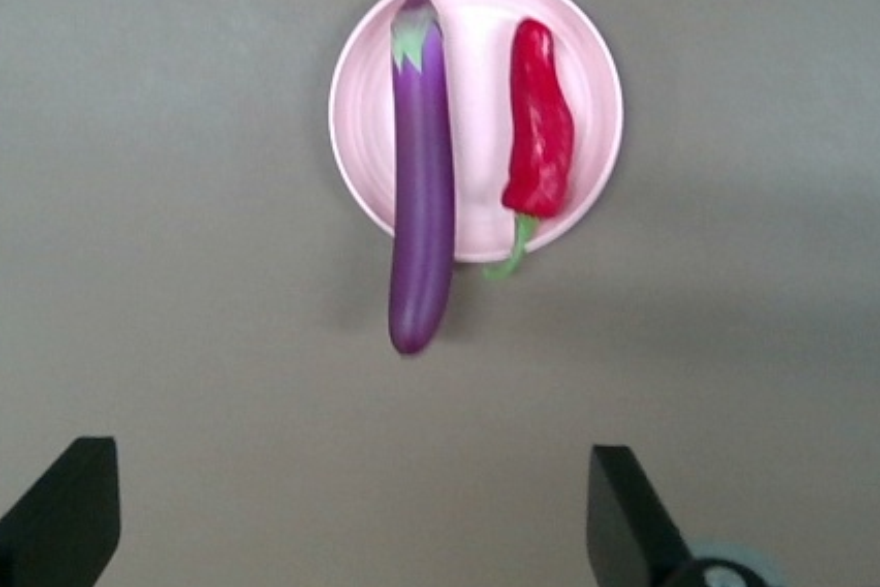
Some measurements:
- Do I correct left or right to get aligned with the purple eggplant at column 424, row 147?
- Right
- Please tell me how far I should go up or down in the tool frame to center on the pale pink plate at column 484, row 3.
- Up: 15.5 cm
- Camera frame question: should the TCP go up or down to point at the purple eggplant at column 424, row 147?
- Up
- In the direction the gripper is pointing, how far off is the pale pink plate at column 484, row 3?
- 40.1 cm
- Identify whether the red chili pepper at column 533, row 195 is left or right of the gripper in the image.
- Right
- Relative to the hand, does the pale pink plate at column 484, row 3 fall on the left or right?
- Right
